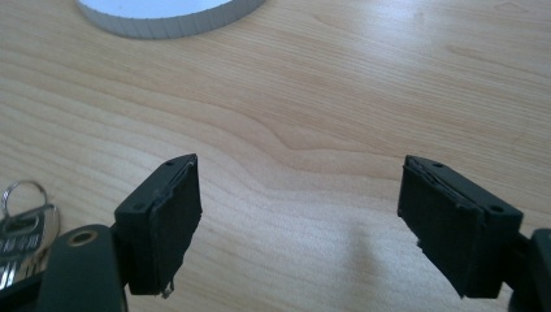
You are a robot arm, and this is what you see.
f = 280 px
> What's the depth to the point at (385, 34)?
19.1 centimetres
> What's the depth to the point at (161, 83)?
17.5 centimetres
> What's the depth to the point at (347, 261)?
12.2 centimetres
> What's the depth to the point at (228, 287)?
11.8 centimetres
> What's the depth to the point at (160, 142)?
15.4 centimetres
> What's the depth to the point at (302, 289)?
11.7 centimetres
